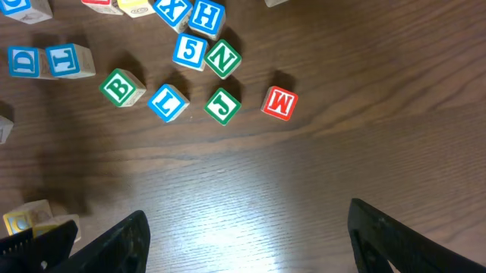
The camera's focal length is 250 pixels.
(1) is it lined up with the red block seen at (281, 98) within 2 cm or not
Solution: no
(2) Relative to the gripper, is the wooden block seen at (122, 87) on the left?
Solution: yes
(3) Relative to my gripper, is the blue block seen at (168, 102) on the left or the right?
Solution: left
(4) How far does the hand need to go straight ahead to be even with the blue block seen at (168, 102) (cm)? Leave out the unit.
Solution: 18.0
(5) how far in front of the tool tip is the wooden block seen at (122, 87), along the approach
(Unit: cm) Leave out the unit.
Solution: 18.3
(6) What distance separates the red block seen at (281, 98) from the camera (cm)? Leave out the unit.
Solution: 26.3
